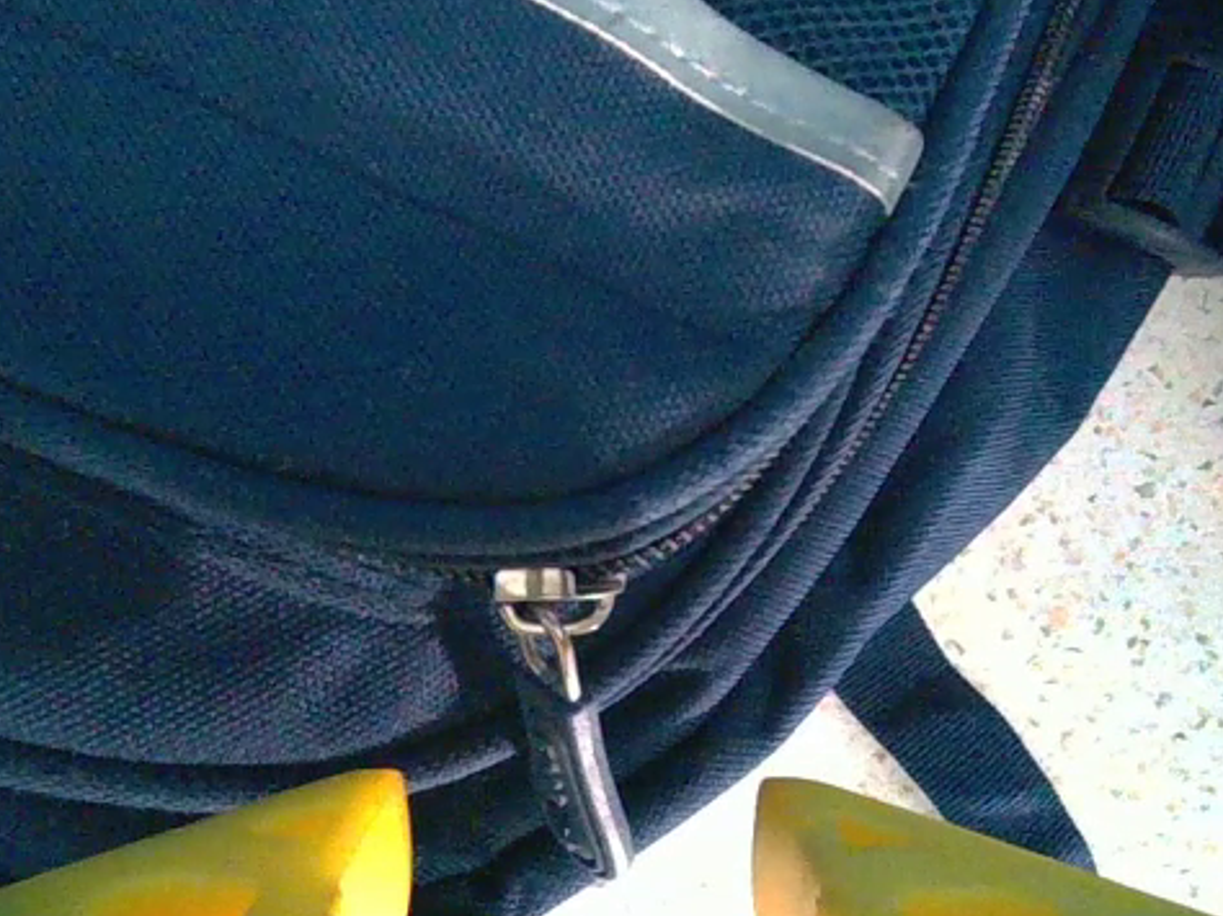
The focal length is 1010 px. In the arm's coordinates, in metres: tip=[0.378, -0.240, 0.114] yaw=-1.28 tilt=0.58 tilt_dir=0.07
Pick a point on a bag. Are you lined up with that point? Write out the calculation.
Bag: at (445, 316)
Spot straight below the gripper: (564, 797)
Gap right in the image ≈ -0.013 m
Gap up in the image ≈ 0.048 m
Image right, in the arm's axes = (cos(yaw), sin(yaw)) = (cos(-1.28), sin(-1.28)) = (0.287, -0.958)
Image up, in the arm's axes = (-sin(yaw), cos(yaw)) = (0.958, 0.287)
Move = gap right × image right + gap up × image up = -0.013 × (0.287, -0.958) + 0.048 × (0.958, 0.287) = (0.042, 0.026) m
New position = tip + move = (0.378, -0.240) + (0.042, 0.026) = (0.420, -0.214) m
Length of the move = √(0.042² + 0.026²) = 0.049 m
Lined up (within 0.02 m)? 0.049 ≥ 0.02, so no
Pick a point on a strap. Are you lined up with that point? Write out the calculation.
Strap: at (904, 690)
Spot straight below the gripper: (564, 797)
Gap right in the image ≈ 0.077 m
Gap up in the image ≈ -0.001 m
Image right, in the arm's axes = (cos(yaw), sin(yaw)) = (cos(-1.28), sin(-1.28)) = (0.287, -0.958)
Image up, in the arm's axes = (-sin(yaw), cos(yaw)) = (0.958, 0.287)
Move = gap right × image right + gap up × image up = 0.077 × (0.287, -0.958) + (-0.001) × (0.958, 0.287) = (0.021, -0.074) m
New position = tip + move = (0.378, -0.240) + (0.021, -0.074) = (0.399, -0.314) m
Length of the move = √(0.021² + (-0.074)²) = 0.077 m
Lined up (within 0.02 m)? 0.077 ≥ 0.02, so no
